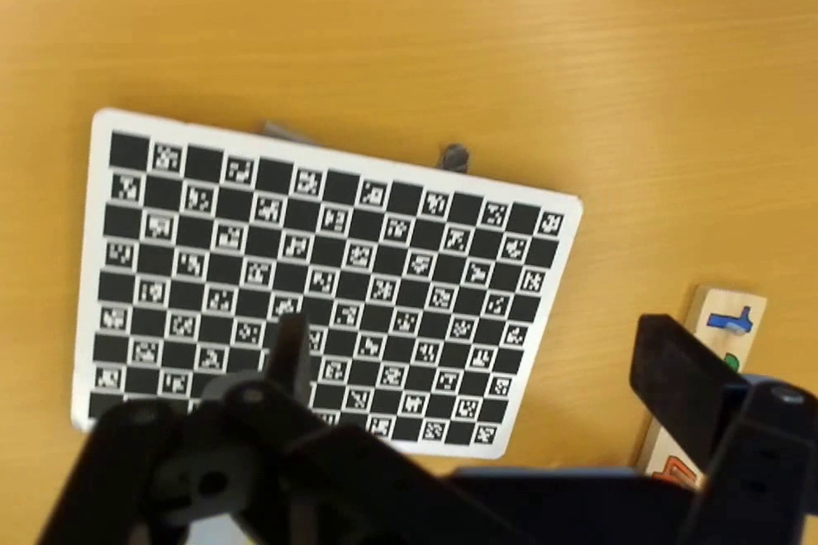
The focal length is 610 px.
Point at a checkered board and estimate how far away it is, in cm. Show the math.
Pixel: (252, 228)
Edges: (81, 268), (551, 303)
Apparent size = √((551 − 81)² + (303 − 268)²) = 471 px
Physical size ≈ 29.9 cm
Depth = focal length × physical size / apparent size = 610 × 29.9 / 471 = 38.7 cm
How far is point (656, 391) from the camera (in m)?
0.148
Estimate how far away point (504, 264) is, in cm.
39.7
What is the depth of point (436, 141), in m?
0.384
